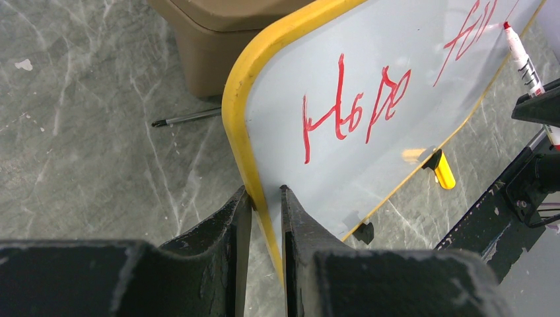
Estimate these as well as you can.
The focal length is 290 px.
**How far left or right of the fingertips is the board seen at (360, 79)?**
0.04 m to the right

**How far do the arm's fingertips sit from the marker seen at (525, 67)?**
about 0.25 m

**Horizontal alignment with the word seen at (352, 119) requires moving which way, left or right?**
right

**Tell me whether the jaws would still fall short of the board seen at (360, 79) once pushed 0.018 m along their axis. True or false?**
true

